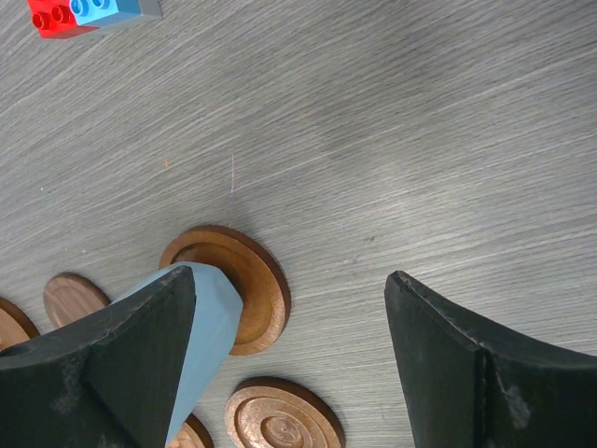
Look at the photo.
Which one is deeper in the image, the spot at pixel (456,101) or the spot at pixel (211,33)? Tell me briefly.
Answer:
The spot at pixel (211,33).
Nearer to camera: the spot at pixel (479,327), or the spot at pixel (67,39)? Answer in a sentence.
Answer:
That would be the spot at pixel (479,327).
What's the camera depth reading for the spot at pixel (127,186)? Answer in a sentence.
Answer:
I'd say 31.4 cm.
